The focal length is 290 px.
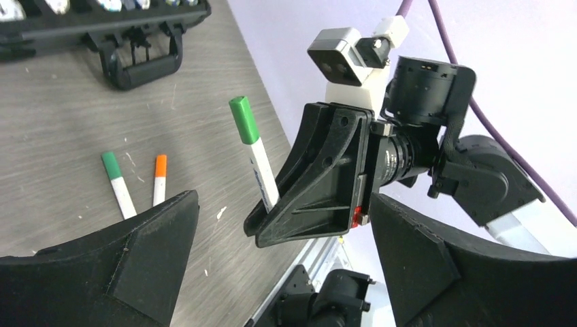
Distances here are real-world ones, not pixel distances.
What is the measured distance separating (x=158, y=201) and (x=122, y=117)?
0.362ft

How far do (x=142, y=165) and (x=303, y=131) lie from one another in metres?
0.219

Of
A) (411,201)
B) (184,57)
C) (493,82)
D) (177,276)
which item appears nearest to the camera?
(177,276)

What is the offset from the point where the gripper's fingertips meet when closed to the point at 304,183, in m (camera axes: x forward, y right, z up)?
(0.072, 0.015, 0.004)

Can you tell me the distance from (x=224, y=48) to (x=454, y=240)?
582mm

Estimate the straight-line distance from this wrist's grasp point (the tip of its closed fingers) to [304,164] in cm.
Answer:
9.6

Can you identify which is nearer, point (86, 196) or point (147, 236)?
point (147, 236)

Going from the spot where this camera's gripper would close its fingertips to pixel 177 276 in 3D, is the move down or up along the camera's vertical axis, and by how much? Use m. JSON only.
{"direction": "down", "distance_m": 0.029}

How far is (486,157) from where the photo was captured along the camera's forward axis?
25.6 cm

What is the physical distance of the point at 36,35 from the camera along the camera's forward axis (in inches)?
9.96

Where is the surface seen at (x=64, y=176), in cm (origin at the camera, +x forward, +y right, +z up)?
(28.3, -21.8, -1.1)

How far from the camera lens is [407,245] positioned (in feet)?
0.341

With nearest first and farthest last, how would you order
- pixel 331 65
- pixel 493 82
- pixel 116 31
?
1. pixel 331 65
2. pixel 116 31
3. pixel 493 82

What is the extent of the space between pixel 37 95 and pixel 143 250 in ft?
0.959

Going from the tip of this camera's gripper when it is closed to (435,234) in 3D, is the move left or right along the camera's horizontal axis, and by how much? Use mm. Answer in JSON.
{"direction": "right", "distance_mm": 48}

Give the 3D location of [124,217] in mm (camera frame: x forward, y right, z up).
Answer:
(315, -177, -56)

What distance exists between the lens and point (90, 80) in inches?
13.15

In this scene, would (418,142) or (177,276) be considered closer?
(177,276)

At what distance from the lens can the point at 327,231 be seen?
24.0 centimetres

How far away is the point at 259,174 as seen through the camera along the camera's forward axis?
8.11 inches

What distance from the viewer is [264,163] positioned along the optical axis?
204 millimetres

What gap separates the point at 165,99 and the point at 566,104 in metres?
0.648

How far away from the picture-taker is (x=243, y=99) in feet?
0.605

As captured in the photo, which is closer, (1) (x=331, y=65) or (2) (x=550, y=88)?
(1) (x=331, y=65)

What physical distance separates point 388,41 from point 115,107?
1.024ft

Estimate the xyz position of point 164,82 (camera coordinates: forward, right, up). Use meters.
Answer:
(0.424, -0.180, 0.121)

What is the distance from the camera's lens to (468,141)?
0.965 ft
